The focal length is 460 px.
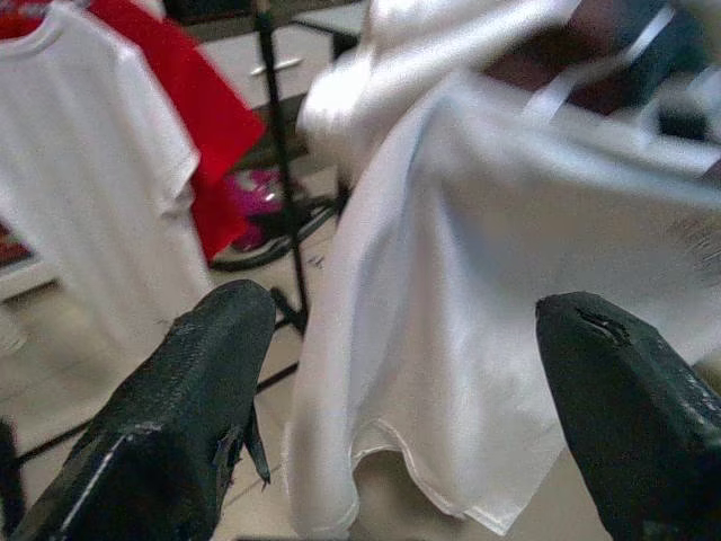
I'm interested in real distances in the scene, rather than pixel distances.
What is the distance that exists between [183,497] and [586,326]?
0.239 feet

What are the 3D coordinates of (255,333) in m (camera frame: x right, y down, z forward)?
(-0.021, 0.012, 0.091)

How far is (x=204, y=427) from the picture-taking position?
0.224 ft

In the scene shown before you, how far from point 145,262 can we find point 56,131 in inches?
8.35

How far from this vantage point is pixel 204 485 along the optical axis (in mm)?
69

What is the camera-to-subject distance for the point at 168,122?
21.19 inches

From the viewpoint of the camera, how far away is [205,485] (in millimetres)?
69

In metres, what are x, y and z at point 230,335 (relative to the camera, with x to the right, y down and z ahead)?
(-0.022, 0.011, 0.078)

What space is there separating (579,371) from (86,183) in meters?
0.702

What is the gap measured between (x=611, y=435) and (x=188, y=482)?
6.7cm

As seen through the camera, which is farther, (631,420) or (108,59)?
(108,59)

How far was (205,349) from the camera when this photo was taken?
2.81 inches

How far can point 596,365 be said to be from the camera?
0.078 metres

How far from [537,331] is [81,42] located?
59.1cm

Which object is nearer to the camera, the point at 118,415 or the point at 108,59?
the point at 118,415

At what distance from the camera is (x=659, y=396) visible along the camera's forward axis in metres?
0.064

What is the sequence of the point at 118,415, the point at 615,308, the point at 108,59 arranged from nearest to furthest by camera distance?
the point at 118,415 < the point at 615,308 < the point at 108,59

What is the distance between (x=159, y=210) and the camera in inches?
23.99

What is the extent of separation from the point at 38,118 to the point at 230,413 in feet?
2.182

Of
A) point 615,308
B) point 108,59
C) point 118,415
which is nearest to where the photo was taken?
point 118,415

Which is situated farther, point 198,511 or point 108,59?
point 108,59

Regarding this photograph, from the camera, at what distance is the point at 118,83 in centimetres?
51.5

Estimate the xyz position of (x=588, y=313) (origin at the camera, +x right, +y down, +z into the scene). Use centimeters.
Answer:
(4.3, 0.8, 8.6)
